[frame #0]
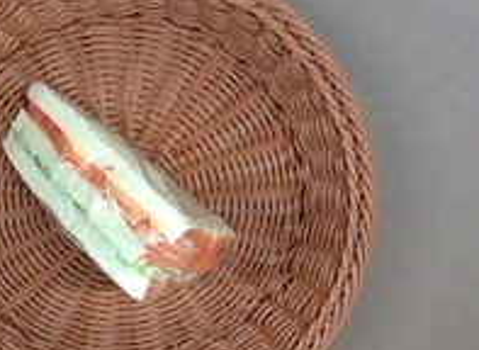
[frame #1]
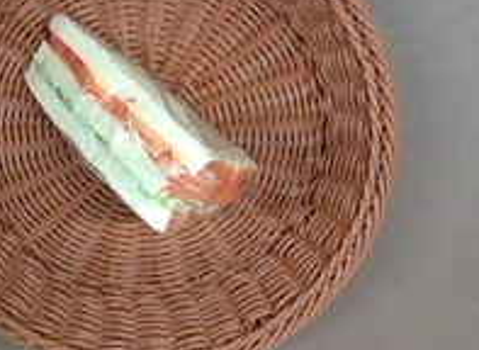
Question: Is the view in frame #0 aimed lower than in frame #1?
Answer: no

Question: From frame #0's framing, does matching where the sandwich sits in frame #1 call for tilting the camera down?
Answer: yes

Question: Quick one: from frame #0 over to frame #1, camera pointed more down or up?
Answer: down

